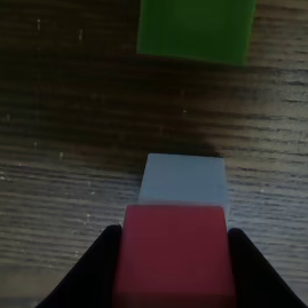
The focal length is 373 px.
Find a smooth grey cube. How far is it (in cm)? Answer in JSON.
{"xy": [186, 182], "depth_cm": 11.3}
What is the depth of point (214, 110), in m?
0.120
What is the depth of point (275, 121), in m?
0.120
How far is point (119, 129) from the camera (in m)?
0.124
